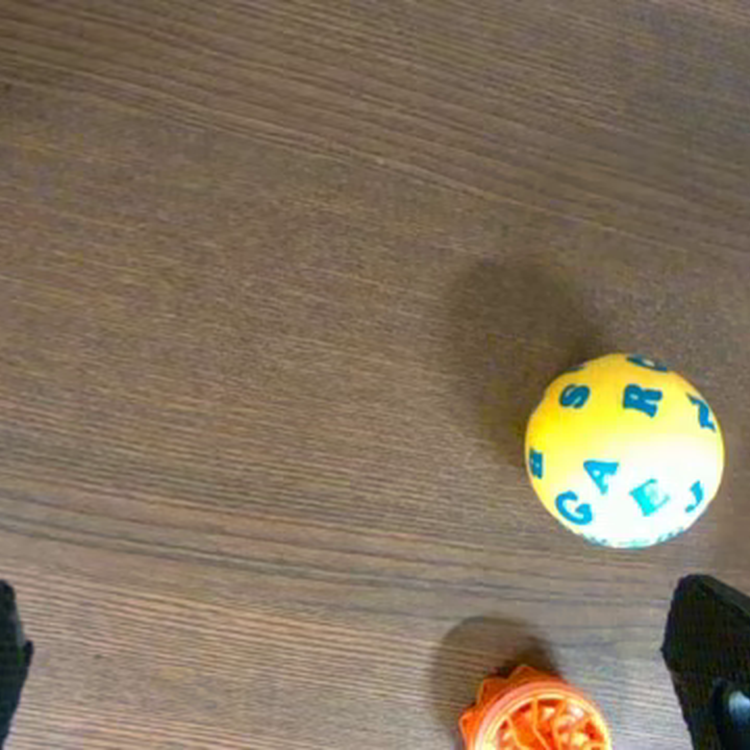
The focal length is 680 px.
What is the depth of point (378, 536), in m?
0.261
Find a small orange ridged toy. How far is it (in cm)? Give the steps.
Location: (532, 715)
Opposite edges: (467, 708), (596, 708)
Size in the image = 596 - 467 = 129 px
Actual size ≈ 4.7 cm
Depth = focal length × actual size / size in the image = 680 × 4.7 / 129 = 24.8 cm
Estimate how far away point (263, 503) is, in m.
0.256
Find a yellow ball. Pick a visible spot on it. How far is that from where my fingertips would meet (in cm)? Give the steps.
Where the fingertips would meet: pixel (346, 616), depth ≈ 9.5 cm
Yellow ball: pixel (626, 444), depth ≈ 21.1 cm
Forward = object depth - fingertip depth = 21.1 - 9.5 = 11.6 cm
Right of the fingertips ≈ 8.6 cm
Down from the fingertips ≈ -1.3 cm
Total distance = √(forward² + right² + down²) = √(11.6² + 8.6² + (-1.3)²) = 14.5 cm
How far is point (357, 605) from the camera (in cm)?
25.9
